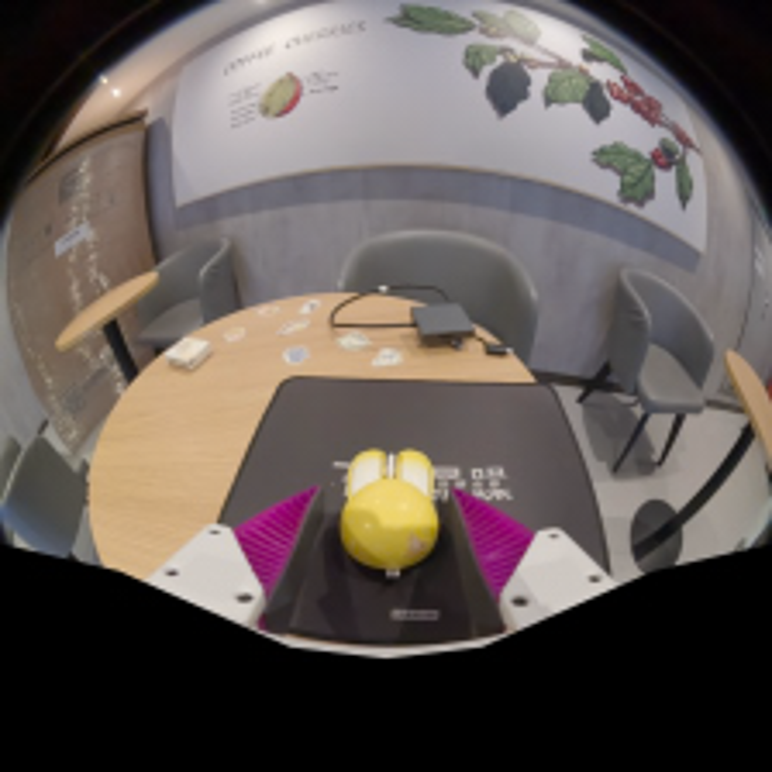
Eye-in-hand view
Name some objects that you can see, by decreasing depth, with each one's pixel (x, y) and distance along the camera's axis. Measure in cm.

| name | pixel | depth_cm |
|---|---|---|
| gray chair | [198, 298] | 151.9 |
| gray chair | [484, 277] | 99.3 |
| white sticker | [353, 342] | 38.3 |
| white sticker | [294, 356] | 36.3 |
| white sticker | [387, 356] | 35.7 |
| white small box | [187, 353] | 35.0 |
| black desk mat | [511, 446] | 24.3 |
| round wooden table | [167, 460] | 23.4 |

